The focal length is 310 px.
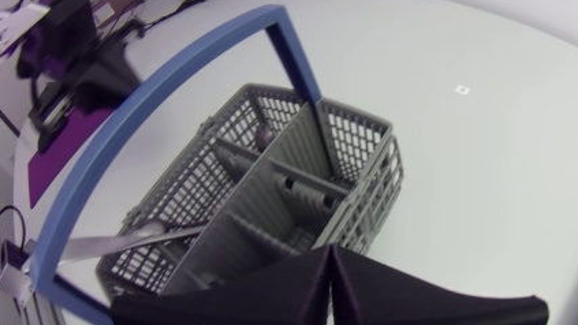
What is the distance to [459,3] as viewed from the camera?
515mm

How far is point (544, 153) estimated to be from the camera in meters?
0.267

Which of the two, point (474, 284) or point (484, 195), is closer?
point (474, 284)

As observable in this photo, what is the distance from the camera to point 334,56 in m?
0.476

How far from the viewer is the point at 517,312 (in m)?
0.033

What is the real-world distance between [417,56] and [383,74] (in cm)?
6.9

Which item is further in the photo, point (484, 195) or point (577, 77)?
point (577, 77)

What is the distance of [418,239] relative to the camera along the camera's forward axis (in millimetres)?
267

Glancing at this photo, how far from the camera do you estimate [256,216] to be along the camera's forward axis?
0.783 feet

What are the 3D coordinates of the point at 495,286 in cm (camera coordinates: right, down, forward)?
(17.9, 11.1, 21.4)

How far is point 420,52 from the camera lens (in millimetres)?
429

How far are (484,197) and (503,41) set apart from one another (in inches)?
12.38

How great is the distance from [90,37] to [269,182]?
0.763ft

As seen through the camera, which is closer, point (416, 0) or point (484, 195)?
point (484, 195)

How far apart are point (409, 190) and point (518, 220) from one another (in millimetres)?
120

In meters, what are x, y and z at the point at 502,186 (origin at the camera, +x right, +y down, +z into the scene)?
(0.219, 0.024, 0.267)

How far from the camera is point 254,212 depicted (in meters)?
0.236
